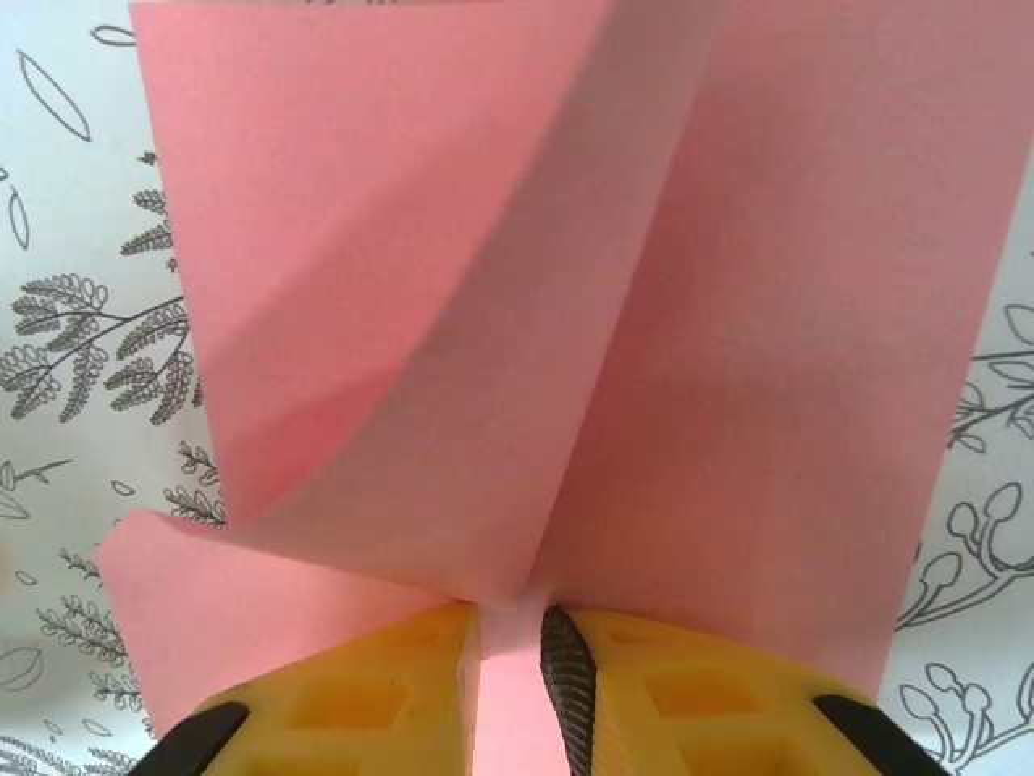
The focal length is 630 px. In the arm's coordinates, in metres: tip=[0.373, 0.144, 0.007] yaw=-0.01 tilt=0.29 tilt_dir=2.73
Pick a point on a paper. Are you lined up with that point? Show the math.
Paper: at (755, 456)
Spot straight below the gripper: (529, 628)
Error right in the picture ≈ 0.029 m
Error up in the picture ≈ 0.031 m
Picture right, in the arm's axes = (cos(yaw), sin(yaw)) = (cos(-0.01), sin(-0.01)) = (1.000, -0.010)
Picture up, in the arm's axes = (-sin(yaw), cos(yaw)) = (0.010, 1.000)
Move = error right · picture right + error up · picture up = 0.029 · (1.000, -0.010) + 0.031 · (0.010, 1.000) = (0.029, 0.031) m
Goal = tip + move = (0.373, 0.144) + (0.029, 0.031) = (0.402, 0.175) m
Distance to move = √(0.029² + 0.031²) = 0.042 m
Lined up (within 0.02 m)? 0.042 ≥ 0.02, so no
